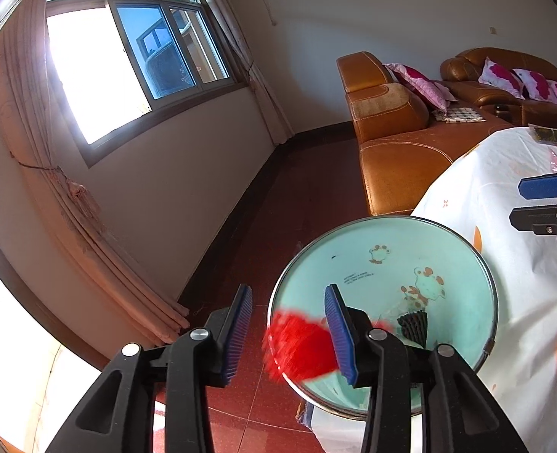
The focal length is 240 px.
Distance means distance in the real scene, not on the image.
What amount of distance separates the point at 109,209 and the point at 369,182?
1.040 m

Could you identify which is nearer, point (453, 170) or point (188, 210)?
point (453, 170)

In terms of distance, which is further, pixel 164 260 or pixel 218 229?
pixel 218 229

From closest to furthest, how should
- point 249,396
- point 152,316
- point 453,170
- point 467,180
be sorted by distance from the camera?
point 467,180
point 453,170
point 249,396
point 152,316

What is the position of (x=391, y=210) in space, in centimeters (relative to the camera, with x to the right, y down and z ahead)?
(38.5, -5.6, 73.6)

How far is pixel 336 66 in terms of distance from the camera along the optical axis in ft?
6.647

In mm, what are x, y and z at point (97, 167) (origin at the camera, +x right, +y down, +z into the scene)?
(-755, -250, 740)

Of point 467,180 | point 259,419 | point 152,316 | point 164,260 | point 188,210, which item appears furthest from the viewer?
point 188,210

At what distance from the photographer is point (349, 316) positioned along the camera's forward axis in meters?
0.088

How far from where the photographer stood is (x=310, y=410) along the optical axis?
0.291m

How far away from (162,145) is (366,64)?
128.6cm

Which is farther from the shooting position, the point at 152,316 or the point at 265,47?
the point at 265,47

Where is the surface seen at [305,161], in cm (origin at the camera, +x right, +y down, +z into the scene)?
(25.7, -62.4, 219.8)

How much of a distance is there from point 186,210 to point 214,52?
169.3cm

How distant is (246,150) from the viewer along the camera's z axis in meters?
1.922

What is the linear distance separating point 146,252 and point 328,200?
112.6 cm

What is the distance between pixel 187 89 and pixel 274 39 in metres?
1.332

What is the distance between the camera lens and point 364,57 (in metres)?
1.176

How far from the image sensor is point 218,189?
1.518m

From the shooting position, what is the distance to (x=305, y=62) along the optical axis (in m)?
2.062

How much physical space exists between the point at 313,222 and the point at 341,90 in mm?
1712

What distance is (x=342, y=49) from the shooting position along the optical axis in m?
1.881

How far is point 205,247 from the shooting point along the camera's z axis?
1.326m
